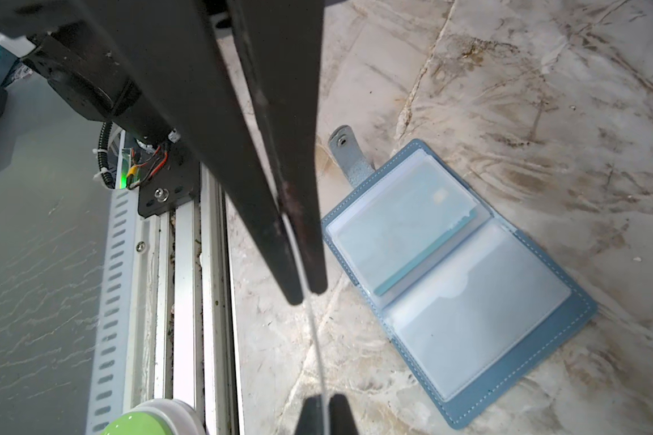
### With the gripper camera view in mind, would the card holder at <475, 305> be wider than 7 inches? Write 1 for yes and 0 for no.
0

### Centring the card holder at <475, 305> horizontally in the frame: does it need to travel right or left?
left

